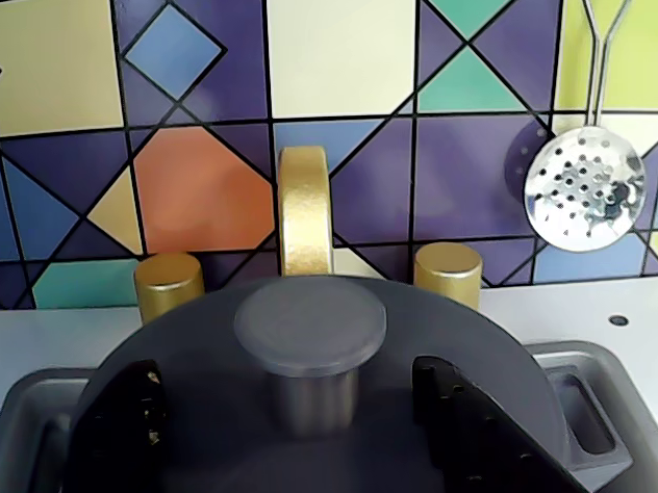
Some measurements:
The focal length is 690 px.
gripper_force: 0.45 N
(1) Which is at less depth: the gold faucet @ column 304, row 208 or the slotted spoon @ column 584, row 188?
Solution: The gold faucet.
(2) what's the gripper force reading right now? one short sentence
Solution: The gripper force reads 0.45 N.
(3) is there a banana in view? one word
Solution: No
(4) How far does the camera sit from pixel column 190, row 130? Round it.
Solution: 11 inches.
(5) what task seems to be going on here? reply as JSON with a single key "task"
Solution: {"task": "holding or moving a dark round lid-like object over the sink"}
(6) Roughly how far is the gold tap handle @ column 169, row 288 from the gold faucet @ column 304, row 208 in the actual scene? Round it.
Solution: 3 inches.
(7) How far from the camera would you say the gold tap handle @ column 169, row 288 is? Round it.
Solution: 11 inches.
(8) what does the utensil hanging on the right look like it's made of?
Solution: It looks like it's made of shiny metal.
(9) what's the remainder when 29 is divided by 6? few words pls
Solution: The remainder is 5
